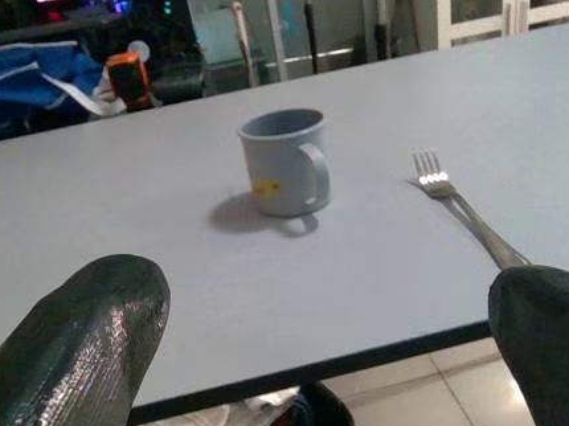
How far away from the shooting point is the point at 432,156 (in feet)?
1.783

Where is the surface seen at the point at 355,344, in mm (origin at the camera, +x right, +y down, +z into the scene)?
(43, 80, 324)

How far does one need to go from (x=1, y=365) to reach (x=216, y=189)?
50.0cm

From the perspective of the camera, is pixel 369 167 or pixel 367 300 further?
pixel 369 167

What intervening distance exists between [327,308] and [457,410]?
862 mm

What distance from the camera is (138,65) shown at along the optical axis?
100.2 centimetres

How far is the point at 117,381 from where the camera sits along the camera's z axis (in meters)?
0.078

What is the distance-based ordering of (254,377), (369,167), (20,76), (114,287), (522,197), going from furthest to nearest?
1. (20,76)
2. (369,167)
3. (522,197)
4. (254,377)
5. (114,287)

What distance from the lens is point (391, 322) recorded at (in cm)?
33.8

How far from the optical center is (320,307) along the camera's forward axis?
361 millimetres

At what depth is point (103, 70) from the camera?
1114mm

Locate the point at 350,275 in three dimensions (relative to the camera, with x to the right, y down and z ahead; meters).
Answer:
(0.047, 0.046, 0.389)

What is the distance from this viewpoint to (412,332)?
326 mm

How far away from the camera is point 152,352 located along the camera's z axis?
97 mm

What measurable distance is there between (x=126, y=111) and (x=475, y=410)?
2.952ft

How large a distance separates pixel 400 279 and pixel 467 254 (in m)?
0.056

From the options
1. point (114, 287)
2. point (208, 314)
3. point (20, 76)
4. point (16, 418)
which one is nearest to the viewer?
point (16, 418)

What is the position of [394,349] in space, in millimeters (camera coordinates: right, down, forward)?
(66, 82, 320)

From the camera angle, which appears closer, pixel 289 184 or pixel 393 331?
pixel 393 331

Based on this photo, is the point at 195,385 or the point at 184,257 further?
the point at 184,257

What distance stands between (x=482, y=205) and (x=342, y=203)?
0.394 feet

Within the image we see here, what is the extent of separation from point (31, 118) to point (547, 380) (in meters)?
1.044

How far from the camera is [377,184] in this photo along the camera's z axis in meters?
0.512
